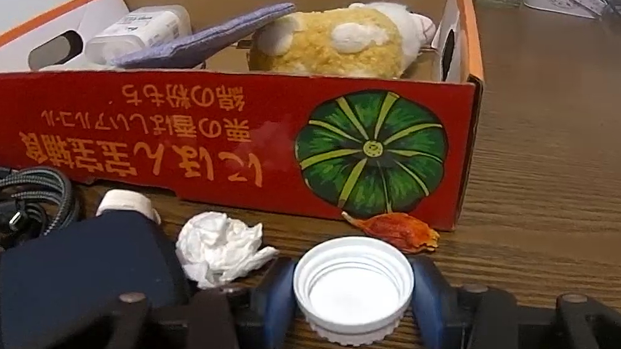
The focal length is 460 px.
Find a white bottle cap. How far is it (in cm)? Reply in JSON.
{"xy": [353, 288], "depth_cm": 13.3}
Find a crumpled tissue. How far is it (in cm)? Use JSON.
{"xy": [223, 248], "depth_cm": 16.7}
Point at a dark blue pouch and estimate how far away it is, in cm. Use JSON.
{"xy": [32, 295], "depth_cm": 12.4}
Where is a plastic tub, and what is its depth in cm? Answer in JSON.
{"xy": [137, 33], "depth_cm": 32.4}
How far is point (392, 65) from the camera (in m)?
0.28
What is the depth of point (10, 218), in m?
0.18
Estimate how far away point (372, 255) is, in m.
0.14
